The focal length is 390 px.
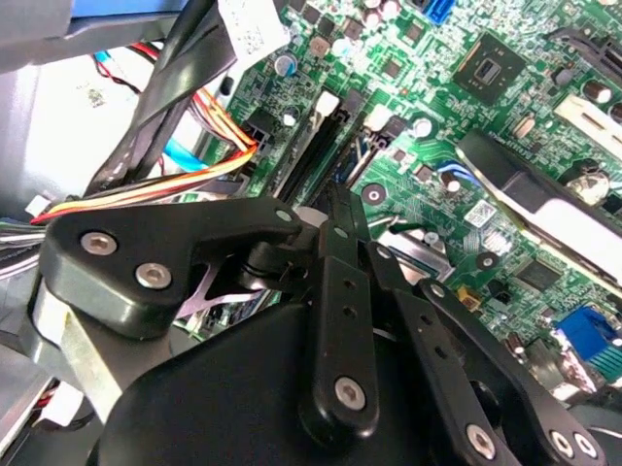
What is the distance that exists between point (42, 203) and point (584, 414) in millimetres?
305

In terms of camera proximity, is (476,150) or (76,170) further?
(76,170)

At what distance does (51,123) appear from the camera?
0.196 m

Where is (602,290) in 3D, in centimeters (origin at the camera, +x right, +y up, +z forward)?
(16.5, -3.4, 21.4)

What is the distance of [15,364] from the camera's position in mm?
162

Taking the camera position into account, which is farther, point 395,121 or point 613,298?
point 613,298

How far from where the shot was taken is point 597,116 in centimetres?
15.2

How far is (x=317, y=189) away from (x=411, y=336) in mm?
110

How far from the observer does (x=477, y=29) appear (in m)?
0.150

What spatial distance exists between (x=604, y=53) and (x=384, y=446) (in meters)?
0.164

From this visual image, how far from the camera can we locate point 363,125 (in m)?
0.161

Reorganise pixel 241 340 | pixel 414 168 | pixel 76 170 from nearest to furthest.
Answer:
1. pixel 241 340
2. pixel 414 168
3. pixel 76 170

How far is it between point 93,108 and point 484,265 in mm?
196

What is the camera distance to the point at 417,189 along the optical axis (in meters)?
0.188

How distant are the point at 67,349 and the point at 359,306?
0.061m

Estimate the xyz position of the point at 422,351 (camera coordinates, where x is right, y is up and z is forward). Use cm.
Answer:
(2.5, -2.7, 8.4)

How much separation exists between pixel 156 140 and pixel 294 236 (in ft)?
0.196

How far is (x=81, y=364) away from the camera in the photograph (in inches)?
2.79

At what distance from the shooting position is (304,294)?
0.319ft

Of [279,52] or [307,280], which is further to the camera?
[279,52]

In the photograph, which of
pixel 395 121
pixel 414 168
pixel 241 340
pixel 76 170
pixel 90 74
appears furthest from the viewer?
pixel 76 170

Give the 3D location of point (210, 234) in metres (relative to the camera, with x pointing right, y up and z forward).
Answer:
(-0.024, -0.001, 0.094)

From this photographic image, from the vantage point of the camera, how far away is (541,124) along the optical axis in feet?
0.553
